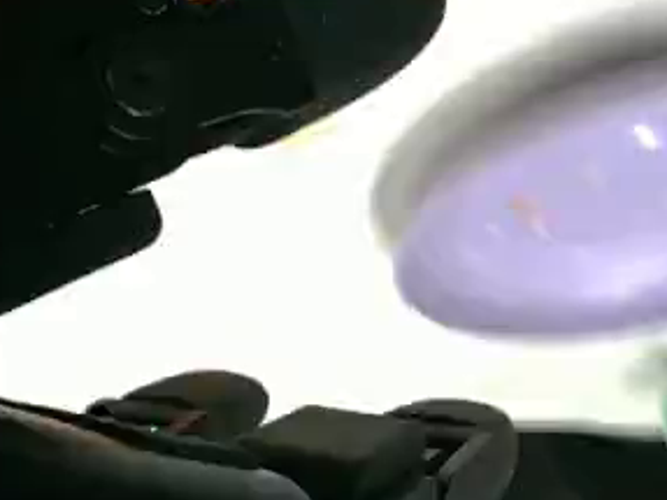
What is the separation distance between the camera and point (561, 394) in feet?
1.924

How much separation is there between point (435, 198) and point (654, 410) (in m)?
0.412

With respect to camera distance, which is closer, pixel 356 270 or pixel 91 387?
pixel 356 270

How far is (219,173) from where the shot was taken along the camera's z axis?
1.044ft

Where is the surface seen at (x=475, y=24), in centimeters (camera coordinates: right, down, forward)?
(4.0, -6.4, 26.3)

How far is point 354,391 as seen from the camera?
54.2cm

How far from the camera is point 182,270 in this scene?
0.381 metres

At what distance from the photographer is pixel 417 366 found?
1.684ft

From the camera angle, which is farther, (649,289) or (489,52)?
(649,289)

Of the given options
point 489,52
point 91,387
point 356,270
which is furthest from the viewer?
point 91,387

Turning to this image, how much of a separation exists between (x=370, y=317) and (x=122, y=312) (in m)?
0.119

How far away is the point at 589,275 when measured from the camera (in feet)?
1.334

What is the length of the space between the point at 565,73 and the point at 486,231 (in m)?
0.094

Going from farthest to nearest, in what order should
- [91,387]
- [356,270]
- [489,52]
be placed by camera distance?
[91,387]
[356,270]
[489,52]

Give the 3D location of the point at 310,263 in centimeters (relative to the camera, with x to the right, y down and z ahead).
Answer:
(-1.0, 0.6, 38.8)

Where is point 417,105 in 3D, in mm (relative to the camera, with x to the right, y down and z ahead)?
(27, -46, 295)

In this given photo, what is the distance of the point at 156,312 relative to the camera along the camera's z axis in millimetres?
418

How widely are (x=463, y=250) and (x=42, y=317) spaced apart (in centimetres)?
19.0

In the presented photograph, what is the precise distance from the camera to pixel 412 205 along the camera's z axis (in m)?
0.351

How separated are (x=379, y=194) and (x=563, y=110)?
86 mm

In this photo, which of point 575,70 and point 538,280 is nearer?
point 575,70

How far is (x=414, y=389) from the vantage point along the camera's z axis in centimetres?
54.6

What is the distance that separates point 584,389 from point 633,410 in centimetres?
7.9
